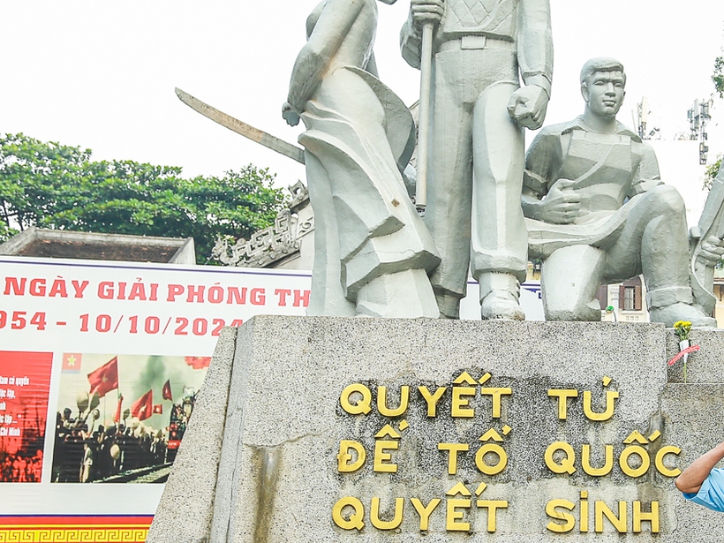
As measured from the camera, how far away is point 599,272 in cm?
562

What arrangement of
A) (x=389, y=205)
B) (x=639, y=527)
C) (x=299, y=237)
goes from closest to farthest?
(x=639, y=527), (x=389, y=205), (x=299, y=237)

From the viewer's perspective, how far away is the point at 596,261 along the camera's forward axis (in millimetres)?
5596

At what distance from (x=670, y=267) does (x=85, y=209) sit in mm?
32227

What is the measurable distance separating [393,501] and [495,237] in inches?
64.7

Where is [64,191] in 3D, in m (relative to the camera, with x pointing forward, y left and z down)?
(35.65, 9.90, -2.70)

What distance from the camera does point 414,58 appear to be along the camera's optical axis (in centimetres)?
623

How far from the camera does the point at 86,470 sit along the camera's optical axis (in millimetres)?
14054

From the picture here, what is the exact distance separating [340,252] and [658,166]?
201 cm

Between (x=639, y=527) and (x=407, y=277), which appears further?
(x=407, y=277)

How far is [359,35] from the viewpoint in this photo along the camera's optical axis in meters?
5.95

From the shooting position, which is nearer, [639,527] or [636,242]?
[639,527]

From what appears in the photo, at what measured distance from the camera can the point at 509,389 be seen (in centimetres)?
494

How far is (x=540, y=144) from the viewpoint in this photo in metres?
5.94

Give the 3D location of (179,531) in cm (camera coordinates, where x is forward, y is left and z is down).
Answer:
(561, 99, 146)

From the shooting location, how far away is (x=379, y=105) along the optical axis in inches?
234

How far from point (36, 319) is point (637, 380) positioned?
1099 cm

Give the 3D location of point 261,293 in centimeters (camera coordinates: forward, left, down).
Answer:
(1414, 135, 32)

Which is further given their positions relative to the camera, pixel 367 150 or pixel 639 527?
pixel 367 150

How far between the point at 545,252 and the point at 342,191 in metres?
1.24

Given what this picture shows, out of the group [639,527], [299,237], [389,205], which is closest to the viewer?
[639,527]

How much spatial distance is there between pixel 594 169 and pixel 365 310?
5.35ft

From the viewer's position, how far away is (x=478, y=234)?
5656 mm
